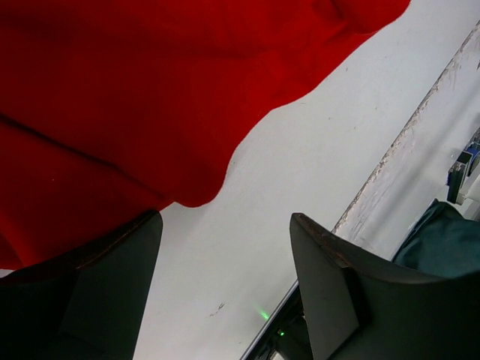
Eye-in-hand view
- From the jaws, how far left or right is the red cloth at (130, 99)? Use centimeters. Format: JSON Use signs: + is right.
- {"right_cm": -3.2}
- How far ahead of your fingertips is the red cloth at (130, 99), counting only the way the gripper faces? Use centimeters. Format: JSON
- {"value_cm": 0.6}
